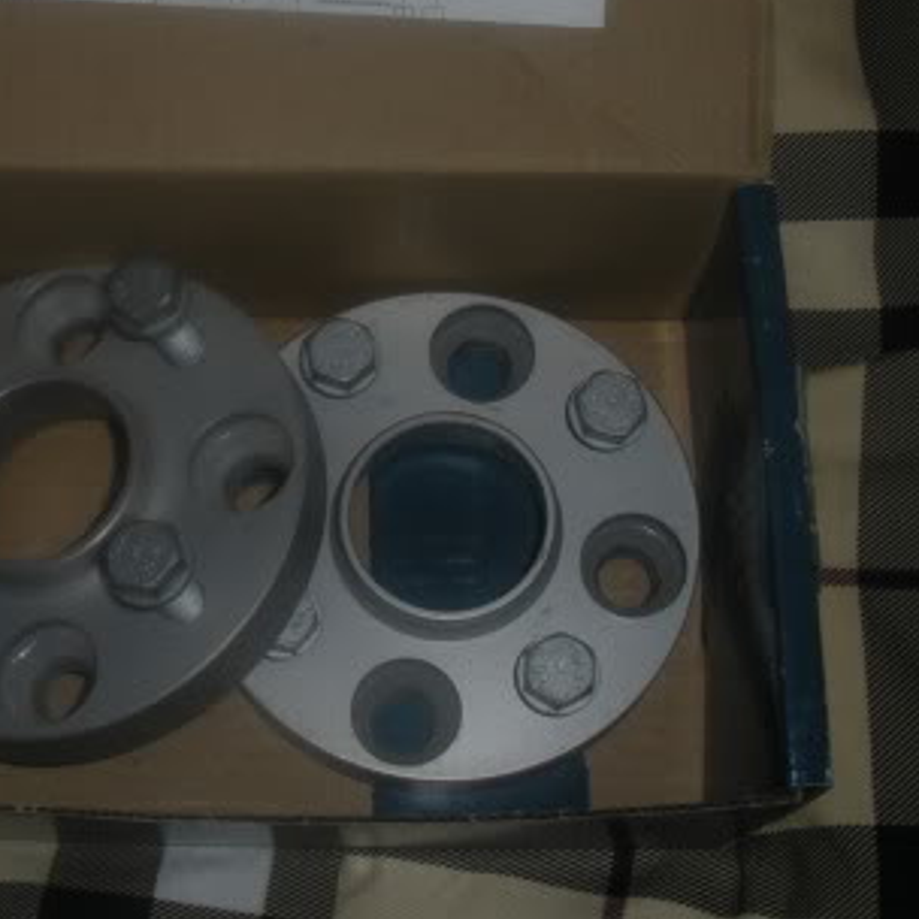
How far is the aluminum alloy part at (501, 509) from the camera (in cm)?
52.2
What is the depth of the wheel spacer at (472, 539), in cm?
52.2
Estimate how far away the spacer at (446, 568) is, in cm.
52.2
